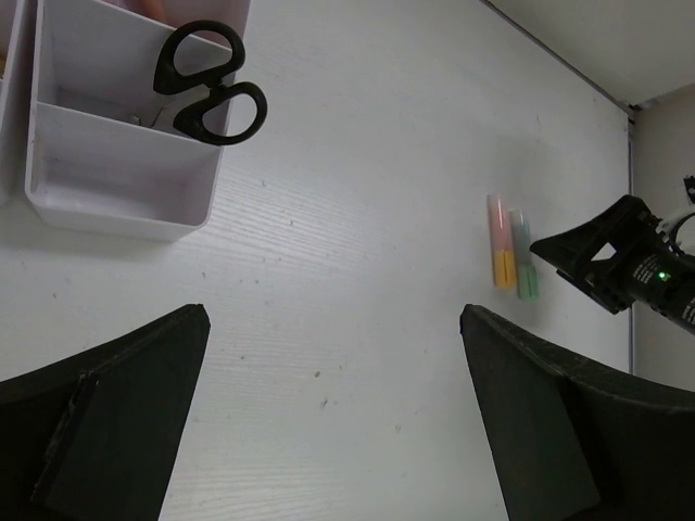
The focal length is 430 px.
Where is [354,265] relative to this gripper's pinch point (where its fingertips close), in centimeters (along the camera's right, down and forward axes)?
(1.0, -1.7, 26.0)

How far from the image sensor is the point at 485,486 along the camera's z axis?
48.0 centimetres

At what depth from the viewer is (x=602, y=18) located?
0.58 meters

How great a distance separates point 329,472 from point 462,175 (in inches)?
13.85

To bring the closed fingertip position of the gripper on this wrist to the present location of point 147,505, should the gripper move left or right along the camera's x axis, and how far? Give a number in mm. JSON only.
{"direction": "left", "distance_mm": 46}

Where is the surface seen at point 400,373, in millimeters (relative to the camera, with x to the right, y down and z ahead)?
(50, 108, 428)

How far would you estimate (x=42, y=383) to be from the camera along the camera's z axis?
7.9 cm

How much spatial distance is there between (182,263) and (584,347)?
565 mm

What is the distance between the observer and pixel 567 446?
0.259 feet

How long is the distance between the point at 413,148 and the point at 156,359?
0.40 m

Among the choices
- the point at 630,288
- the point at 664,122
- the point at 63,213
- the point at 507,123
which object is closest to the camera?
the point at 63,213

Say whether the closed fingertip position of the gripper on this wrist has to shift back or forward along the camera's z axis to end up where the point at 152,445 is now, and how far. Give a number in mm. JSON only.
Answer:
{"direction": "back", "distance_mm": 40}

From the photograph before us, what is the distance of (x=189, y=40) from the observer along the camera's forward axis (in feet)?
0.75

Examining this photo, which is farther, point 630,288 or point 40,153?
point 630,288

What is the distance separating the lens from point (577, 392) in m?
0.08

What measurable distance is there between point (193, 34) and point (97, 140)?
0.273 feet

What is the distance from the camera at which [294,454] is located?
360 millimetres

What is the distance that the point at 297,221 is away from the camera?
1.247 ft

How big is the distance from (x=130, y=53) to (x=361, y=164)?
0.23 m

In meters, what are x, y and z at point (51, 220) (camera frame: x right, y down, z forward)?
(-0.188, -0.029, 0.265)

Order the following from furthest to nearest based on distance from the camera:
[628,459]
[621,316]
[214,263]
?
[621,316]
[214,263]
[628,459]

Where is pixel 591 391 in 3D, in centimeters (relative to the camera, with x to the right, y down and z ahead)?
(4.2, 2.2, 7.3)

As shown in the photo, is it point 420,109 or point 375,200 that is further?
point 420,109

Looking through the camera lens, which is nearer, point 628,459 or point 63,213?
point 628,459

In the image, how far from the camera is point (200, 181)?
0.938 ft

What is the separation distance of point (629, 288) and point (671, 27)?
42.1 cm

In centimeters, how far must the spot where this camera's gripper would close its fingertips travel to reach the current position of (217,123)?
16.3
